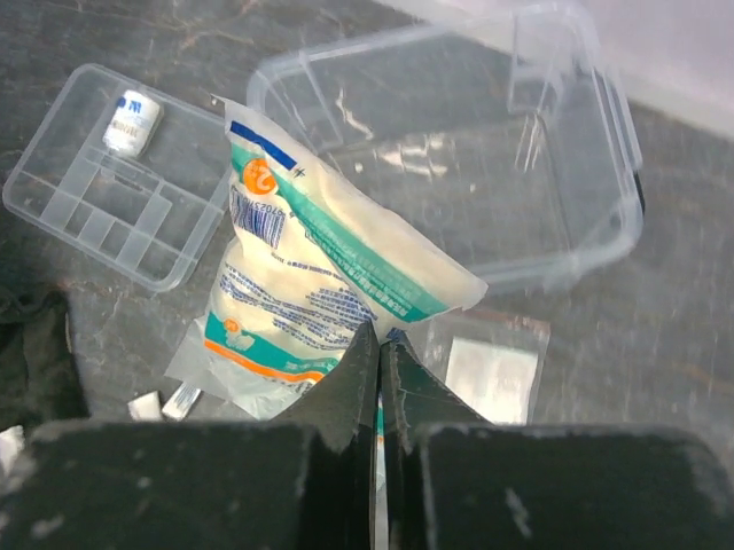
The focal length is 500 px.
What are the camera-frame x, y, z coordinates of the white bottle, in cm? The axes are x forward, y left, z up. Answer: (43.7, 22.1, 14.3)
